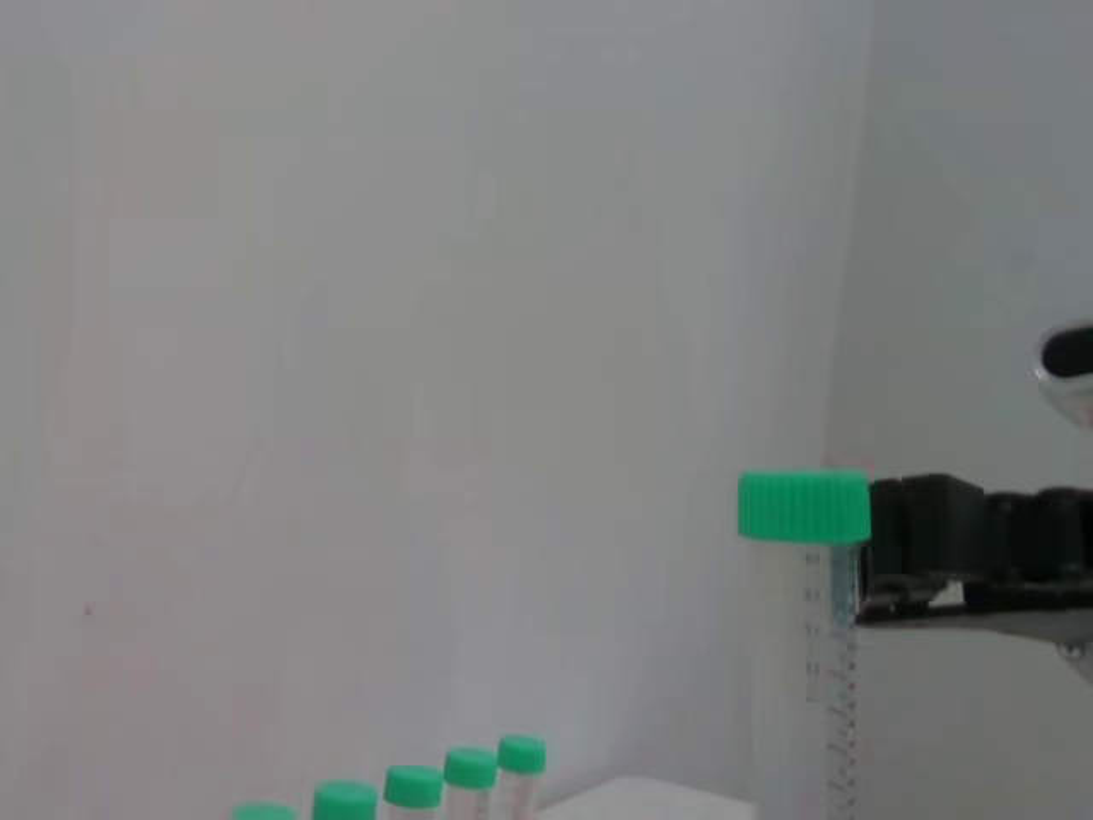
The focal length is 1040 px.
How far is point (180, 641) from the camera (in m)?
0.477
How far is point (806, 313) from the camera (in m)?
0.989
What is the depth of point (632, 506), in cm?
78.6
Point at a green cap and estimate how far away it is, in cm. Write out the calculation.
Location: (521, 755)
Opposite edges: (499, 755), (545, 755)
Size in pixels = 545 - 499 = 46 px
Physical size: about 2.1 cm
Depth = focal length * physical size / size in pixels = 1040 * 2.1 / 46 = 47.5 cm
